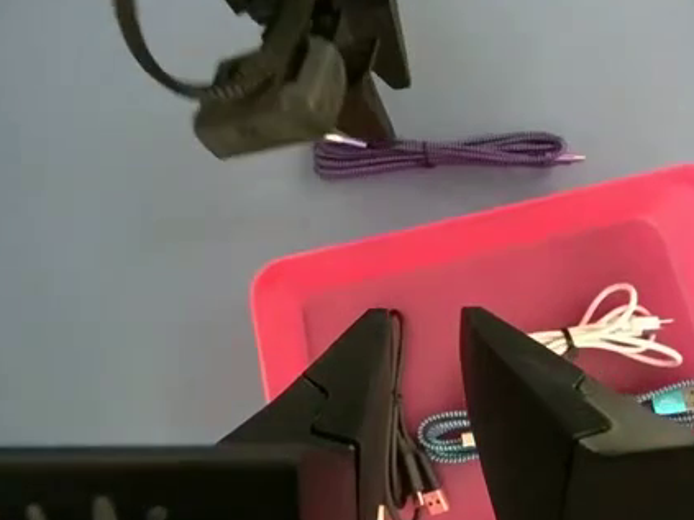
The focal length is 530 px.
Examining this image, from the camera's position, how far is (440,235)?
0.950 ft

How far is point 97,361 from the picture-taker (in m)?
0.362

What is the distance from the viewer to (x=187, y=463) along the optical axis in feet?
0.116

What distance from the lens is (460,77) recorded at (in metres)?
0.358

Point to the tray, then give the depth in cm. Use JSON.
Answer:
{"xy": [355, 282], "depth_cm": 34.0}

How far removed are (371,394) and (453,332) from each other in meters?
0.264

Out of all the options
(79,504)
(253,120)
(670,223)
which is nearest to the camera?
(79,504)

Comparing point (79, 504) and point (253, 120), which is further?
point (253, 120)

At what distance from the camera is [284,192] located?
36.3cm

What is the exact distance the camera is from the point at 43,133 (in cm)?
40.5

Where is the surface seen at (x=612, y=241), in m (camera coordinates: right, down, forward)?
(0.165, -0.011, 0.319)

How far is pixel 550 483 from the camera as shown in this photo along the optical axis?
0.217ft

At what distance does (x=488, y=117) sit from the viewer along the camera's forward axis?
349mm

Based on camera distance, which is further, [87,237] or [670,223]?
[87,237]

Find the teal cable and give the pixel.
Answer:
(671, 399)

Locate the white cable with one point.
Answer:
(619, 328)

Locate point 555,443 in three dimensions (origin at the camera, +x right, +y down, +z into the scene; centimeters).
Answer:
(2.6, 2.3, 6.4)

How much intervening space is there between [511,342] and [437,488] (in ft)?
0.807

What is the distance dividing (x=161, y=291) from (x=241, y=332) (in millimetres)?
63

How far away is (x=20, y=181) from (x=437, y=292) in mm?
308

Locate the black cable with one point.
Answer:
(406, 476)
